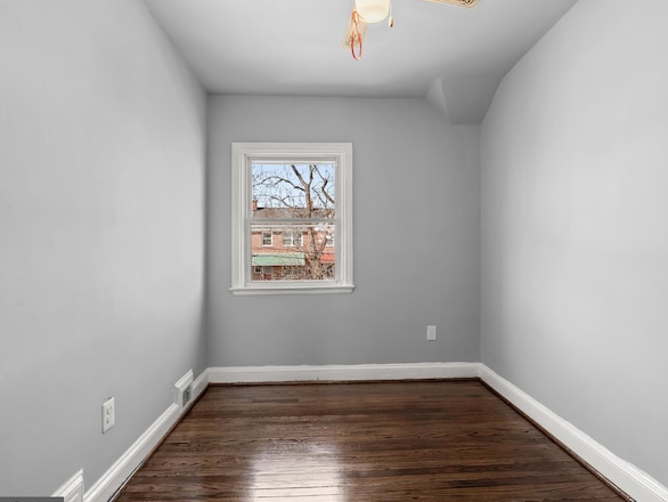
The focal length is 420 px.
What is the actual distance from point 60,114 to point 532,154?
2.59 meters

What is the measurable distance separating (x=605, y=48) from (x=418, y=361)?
255 cm

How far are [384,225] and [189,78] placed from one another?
6.14ft

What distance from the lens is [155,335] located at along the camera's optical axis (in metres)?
2.37

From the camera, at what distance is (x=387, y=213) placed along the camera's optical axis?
357 centimetres

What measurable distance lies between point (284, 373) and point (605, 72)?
2975mm

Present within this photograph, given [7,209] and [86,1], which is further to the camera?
[86,1]

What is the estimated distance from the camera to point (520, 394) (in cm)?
285

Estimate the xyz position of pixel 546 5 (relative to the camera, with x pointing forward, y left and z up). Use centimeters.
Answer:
(227, -116, 134)

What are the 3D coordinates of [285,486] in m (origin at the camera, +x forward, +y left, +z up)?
(1.95, 0.22, -1.09)

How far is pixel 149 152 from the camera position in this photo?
7.58ft

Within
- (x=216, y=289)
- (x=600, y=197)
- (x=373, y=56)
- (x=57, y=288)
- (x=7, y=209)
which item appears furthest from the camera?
(x=216, y=289)

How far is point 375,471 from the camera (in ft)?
6.77

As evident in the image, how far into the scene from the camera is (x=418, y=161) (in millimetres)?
3582

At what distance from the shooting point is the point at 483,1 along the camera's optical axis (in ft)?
7.37

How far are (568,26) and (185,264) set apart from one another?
9.06ft

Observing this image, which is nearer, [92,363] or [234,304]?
[92,363]

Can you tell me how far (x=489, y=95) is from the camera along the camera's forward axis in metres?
3.32

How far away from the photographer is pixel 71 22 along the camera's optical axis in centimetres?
159

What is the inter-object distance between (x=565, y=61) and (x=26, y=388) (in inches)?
116

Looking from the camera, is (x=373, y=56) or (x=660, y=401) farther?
(x=373, y=56)

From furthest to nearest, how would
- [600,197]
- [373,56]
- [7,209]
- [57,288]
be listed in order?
[373,56]
[600,197]
[57,288]
[7,209]

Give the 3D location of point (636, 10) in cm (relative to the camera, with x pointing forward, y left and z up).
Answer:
(185, -134, 106)
